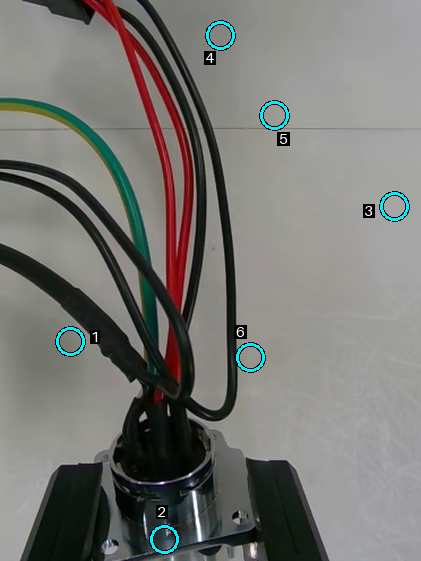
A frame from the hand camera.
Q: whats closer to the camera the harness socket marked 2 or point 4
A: the harness socket marked 2
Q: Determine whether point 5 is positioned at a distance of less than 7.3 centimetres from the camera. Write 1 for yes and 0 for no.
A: 0
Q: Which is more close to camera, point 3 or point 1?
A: point 1
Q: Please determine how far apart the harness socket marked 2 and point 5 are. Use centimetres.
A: 13.4 centimetres
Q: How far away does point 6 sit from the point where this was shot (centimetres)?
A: 15.0 centimetres
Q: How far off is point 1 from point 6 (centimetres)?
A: 5.9 centimetres
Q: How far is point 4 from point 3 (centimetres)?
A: 8.8 centimetres
